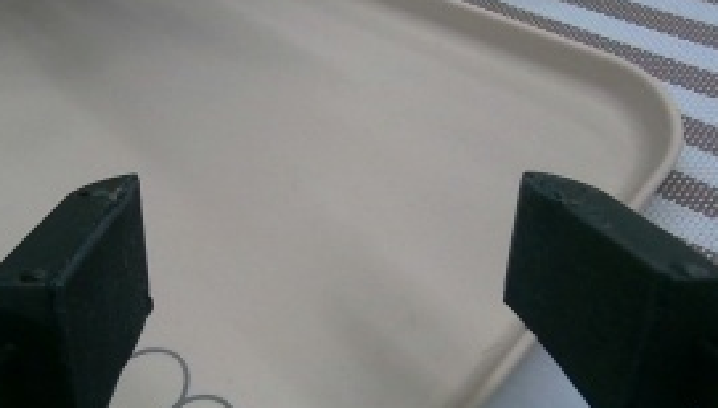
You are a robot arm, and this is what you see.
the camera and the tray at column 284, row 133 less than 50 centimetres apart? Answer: yes
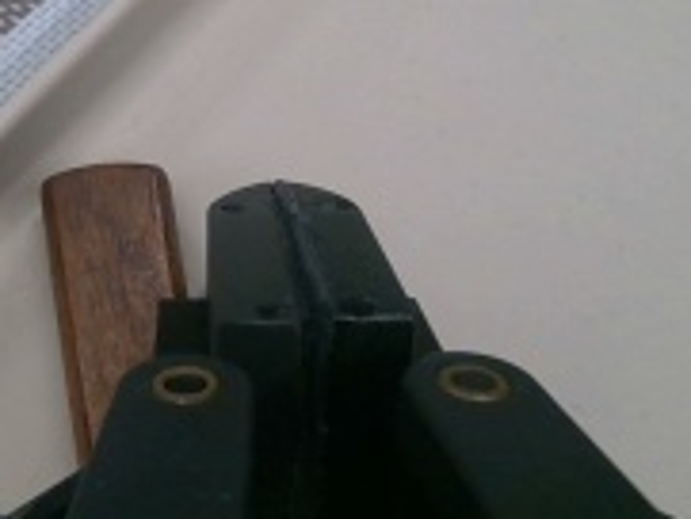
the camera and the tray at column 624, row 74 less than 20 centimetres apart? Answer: yes
